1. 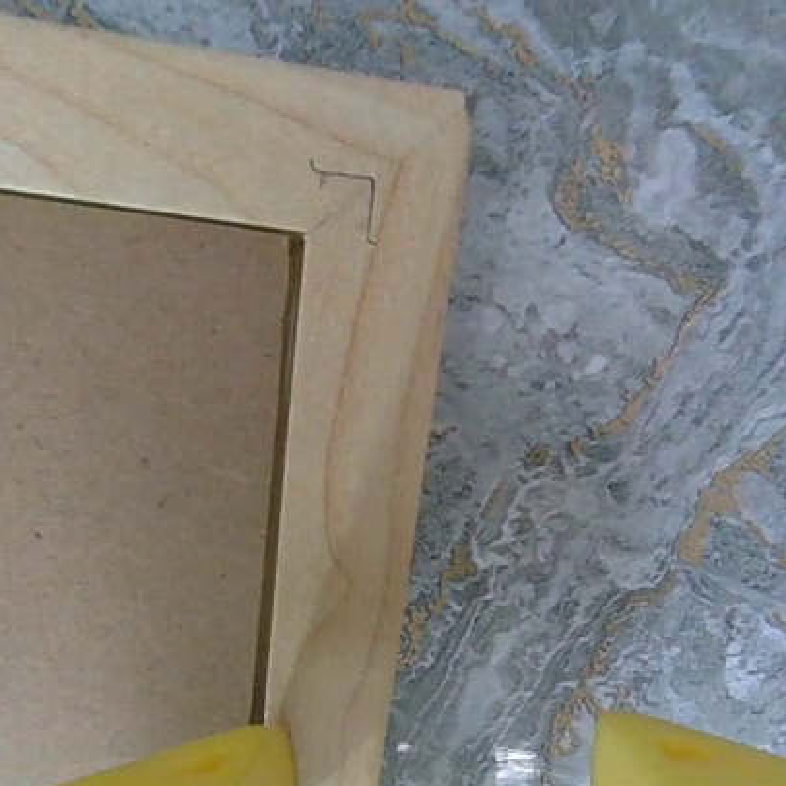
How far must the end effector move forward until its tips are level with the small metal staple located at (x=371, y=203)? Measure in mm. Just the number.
17

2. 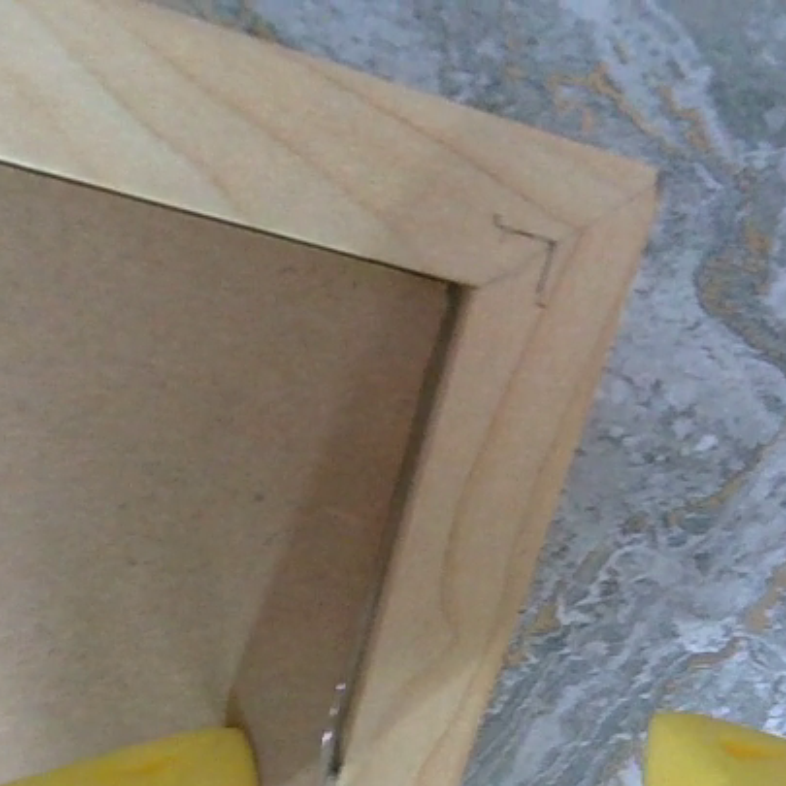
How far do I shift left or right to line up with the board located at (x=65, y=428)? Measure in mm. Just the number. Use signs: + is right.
-41

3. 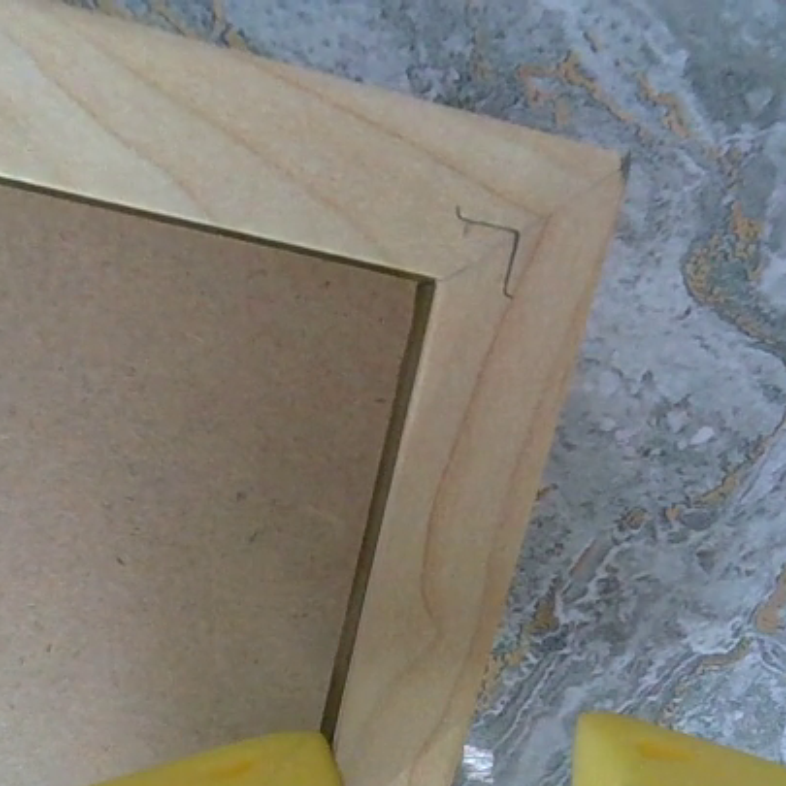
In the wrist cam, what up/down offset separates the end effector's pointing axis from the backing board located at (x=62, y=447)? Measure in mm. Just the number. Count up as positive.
+36

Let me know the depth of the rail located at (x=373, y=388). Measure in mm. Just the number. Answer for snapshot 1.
87

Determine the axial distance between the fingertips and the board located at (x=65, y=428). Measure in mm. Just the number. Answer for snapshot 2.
7

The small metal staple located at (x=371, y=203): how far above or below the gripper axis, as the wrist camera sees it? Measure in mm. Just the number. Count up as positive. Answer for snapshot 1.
+63

